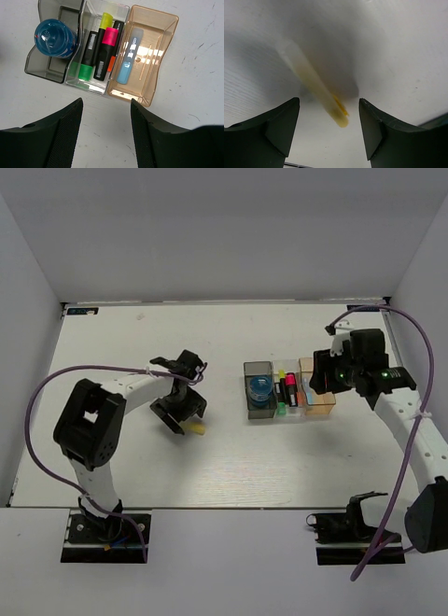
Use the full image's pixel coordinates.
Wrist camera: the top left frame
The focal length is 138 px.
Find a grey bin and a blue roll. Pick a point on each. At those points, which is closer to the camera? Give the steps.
Grey bin: at (53, 68), depth ≈ 31.6 cm
Blue roll: at (54, 39), depth ≈ 23.2 cm
Comparison: 23.2 < 31.6
Answer: blue roll
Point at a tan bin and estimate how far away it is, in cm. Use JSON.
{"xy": [161, 21], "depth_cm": 25.2}
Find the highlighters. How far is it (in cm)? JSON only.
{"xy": [102, 57], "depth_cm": 27.2}
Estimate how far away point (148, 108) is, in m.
0.305
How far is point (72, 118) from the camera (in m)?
0.110
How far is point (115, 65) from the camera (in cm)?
25.5
